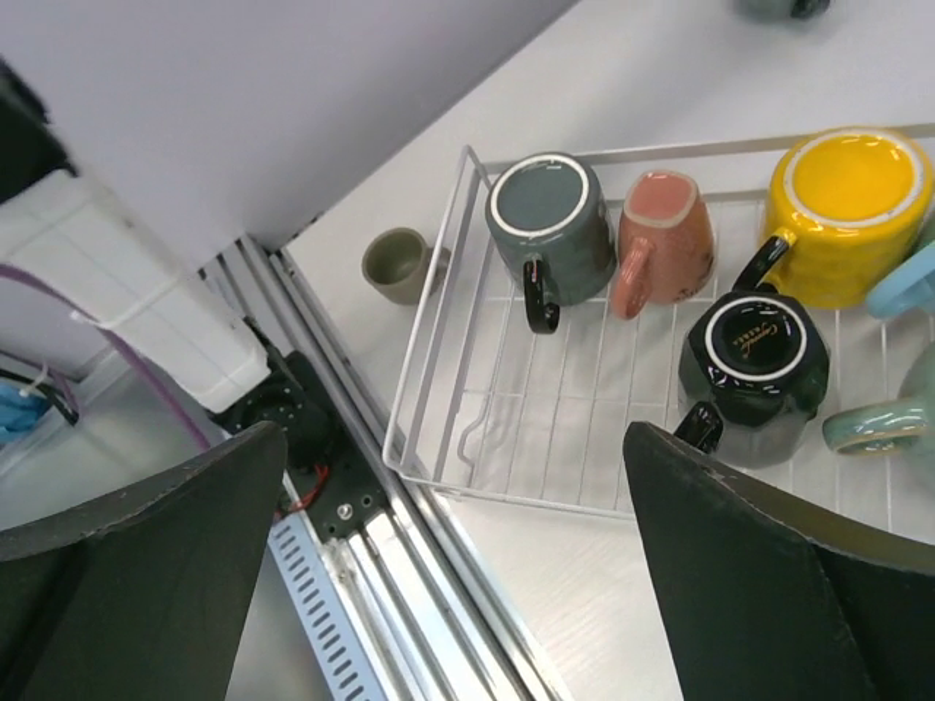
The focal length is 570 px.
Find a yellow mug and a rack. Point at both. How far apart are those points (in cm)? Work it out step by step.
Yellow mug: at (849, 196), depth ≈ 32.6 cm
Rack: at (514, 415), depth ≈ 48.2 cm
Offset across the image ≈ 22.9 cm
Depth offset = 48.2 − 32.6 = 15.6 cm
Distance = √(offset across the image² + depth offset²) = √(22.9² + 15.6²) = 27.7 cm
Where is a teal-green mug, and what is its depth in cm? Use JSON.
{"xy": [900, 424], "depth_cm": 29.3}
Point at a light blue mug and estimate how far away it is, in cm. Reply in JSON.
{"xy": [907, 288], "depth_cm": 33.2}
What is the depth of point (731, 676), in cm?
9.2
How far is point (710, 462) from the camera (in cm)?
11.3
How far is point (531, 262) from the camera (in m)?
0.402
